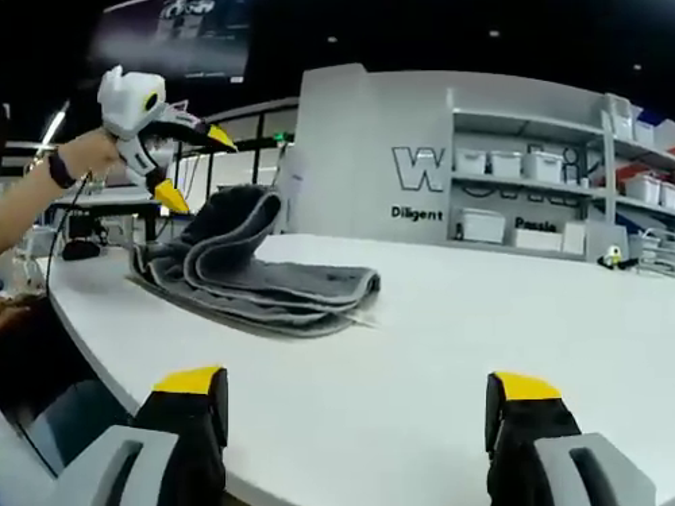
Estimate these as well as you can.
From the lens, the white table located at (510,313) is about 312 mm away.
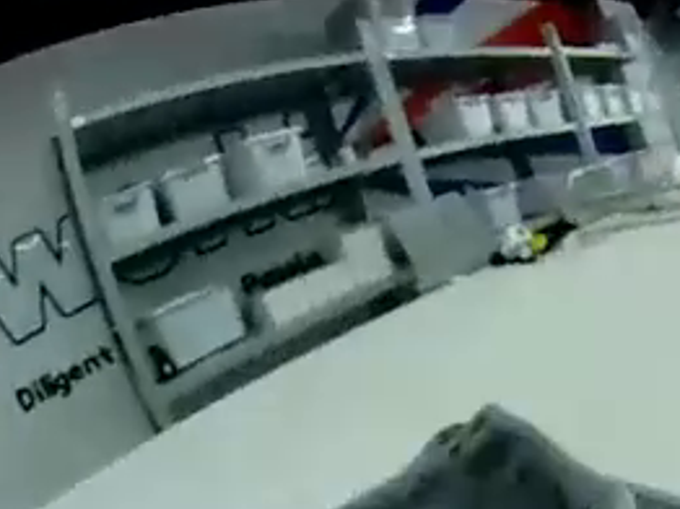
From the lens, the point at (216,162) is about 2475 mm away.
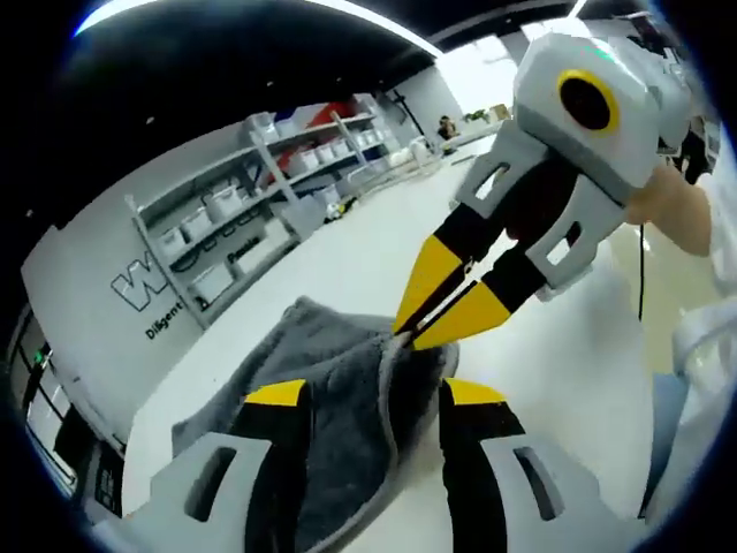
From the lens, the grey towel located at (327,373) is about 225 mm away.
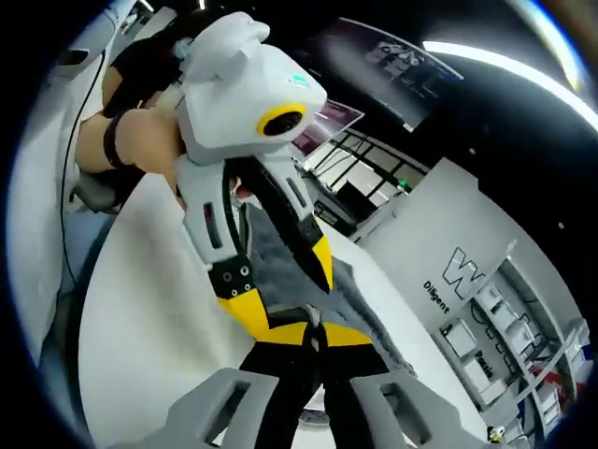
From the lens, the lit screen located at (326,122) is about 559 mm away.
